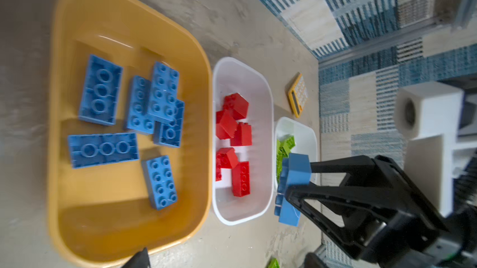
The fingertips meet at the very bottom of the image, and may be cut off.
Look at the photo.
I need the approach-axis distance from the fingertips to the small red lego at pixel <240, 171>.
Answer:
The small red lego at pixel <240, 171>: 25.2 centimetres.
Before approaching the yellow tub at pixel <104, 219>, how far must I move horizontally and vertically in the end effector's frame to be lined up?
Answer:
The alignment correction needed for the yellow tub at pixel <104, 219> in the gripper's frame is 14.1 centimetres to the left and 7.3 centimetres down.
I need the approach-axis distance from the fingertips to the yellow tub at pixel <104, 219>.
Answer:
The yellow tub: 10.6 centimetres.
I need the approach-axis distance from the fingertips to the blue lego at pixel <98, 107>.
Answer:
The blue lego at pixel <98, 107>: 14.4 centimetres.
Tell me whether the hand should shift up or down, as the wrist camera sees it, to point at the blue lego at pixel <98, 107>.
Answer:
It's up.
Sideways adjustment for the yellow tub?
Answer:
14.1 centimetres to the left.
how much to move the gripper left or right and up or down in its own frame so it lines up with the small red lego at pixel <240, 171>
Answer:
Go 3.0 centimetres to the right and 10.1 centimetres down.
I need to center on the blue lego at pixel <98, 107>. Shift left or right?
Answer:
Going by the photo, left.
